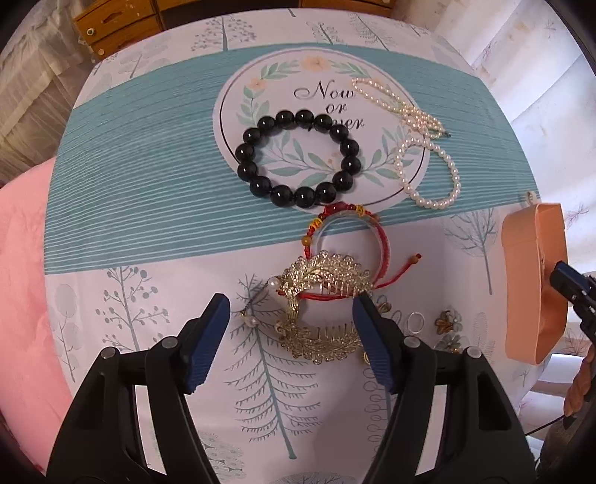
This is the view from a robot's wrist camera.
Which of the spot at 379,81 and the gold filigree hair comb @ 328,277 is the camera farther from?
the spot at 379,81
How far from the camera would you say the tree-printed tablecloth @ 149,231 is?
15 cm
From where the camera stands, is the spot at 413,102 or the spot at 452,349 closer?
the spot at 452,349
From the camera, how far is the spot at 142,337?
13 cm
